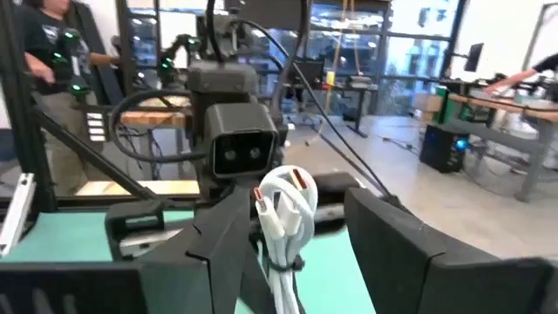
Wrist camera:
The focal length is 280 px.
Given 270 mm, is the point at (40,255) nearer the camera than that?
no

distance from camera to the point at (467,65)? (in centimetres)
347.9 cm

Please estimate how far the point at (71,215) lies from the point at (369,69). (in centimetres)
467.2 cm

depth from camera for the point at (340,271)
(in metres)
0.479 m

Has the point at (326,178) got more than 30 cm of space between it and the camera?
no

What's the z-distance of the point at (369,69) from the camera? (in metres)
4.569 m

